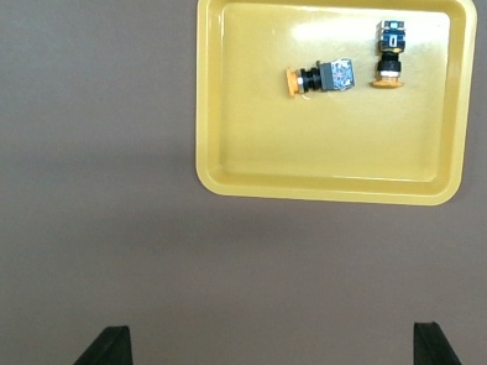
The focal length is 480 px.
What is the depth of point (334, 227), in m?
0.638
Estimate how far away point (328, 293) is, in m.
0.654
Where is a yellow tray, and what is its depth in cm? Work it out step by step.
Pixel: (368, 144)
Edges: (197, 85), (467, 98)
Apparent size = √((467 − 197)² + (98 − 85)²) = 270 px
Actual size ≈ 33.1 cm
Distance = focal length × actual size / apparent size = 480 × 33.1 / 270 = 58.8 cm
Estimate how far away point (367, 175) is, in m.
0.625
